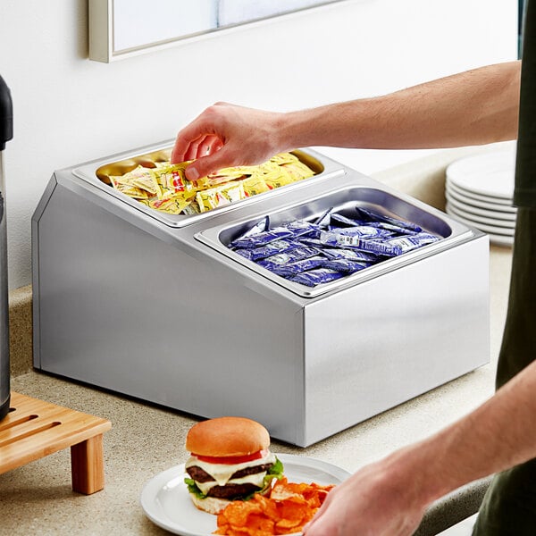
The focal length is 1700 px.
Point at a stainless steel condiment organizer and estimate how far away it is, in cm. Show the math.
Position in the image: (250, 314)
Endpoints: (36, 281), (486, 328)
Size in the image = sqrt((486 - 36)^2 + (328 - 281)^2) = 452 px
Physical size ≈ 53.0 cm
Depth = focal length * physical size / size in the image = 1700 * 53.0 / 452 = 199.3 cm
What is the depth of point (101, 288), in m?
2.032
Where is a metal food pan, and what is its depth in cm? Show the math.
Position in the image: (345, 208)
Endpoints: (200, 240), (471, 230)
Size in the image = sqrt((471 - 200)^2 + (240 - 230)^2) = 271 px
Physical size ≈ 34.1 cm
Depth = focal length * physical size / size in the image = 1700 * 34.1 / 271 = 213.9 cm
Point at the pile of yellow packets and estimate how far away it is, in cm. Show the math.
Position in the image: (210, 187)
Endpoints: (115, 188), (314, 172)
Size in the image = sqrt((314 - 115)^2 + (188 - 172)^2) = 200 px
Physical size ≈ 24.6 cm
Depth = focal length * physical size / size in the image = 1700 * 24.6 / 200 = 209.1 cm
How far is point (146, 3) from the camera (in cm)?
217.6
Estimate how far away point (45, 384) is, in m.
2.090
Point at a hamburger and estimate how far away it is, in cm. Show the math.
Position in the image: (229, 462)
Endpoints: (188, 491), (268, 433)
Size in the image = sqrt((268 - 188)^2 + (491 - 433)^2) = 99 px
Physical size ≈ 10.3 cm
Depth = focal length * physical size / size in the image = 1700 * 10.3 / 99 = 176.9 cm
